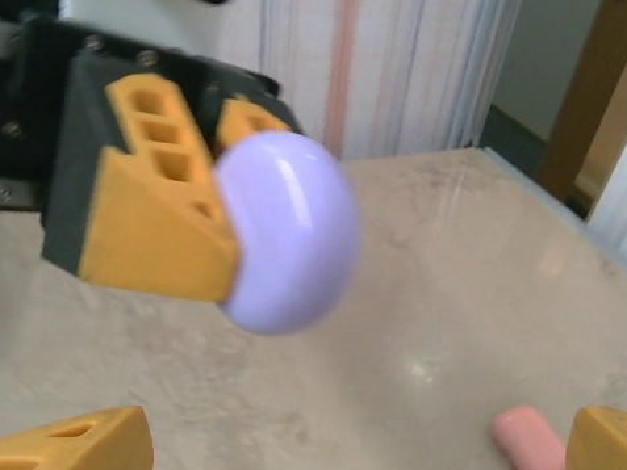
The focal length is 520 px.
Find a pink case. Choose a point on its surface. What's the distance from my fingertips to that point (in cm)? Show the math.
Where the fingertips would meet: at (366, 441), depth ~ 9.4 cm
Pink case: at (530, 443), depth ~ 40.6 cm
Forward = object depth - fingertip depth = 40.6 - 9.4 = 31.2 cm
Right of the fingertips ~ 13.4 cm
Down from the fingertips ~ 12.1 cm
Total distance = sqrt(forward**2 + right**2 + down**2) = sqrt(31.2**2 + 13.4**2 + 12.1**2) = 36.0 cm
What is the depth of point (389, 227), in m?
0.65
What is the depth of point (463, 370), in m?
0.48
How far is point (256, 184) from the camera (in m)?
0.12
